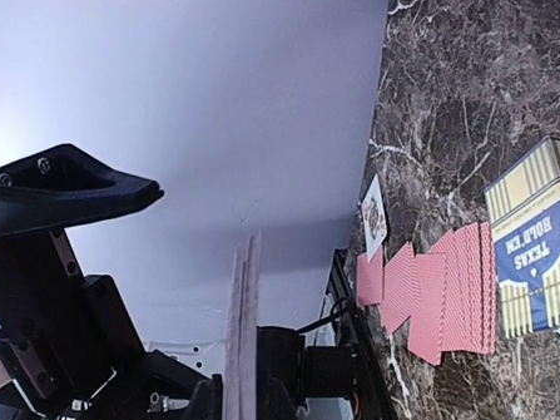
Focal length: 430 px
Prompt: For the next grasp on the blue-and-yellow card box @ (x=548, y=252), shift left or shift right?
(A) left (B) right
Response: B

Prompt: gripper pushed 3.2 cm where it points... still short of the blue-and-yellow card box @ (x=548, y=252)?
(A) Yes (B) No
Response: A

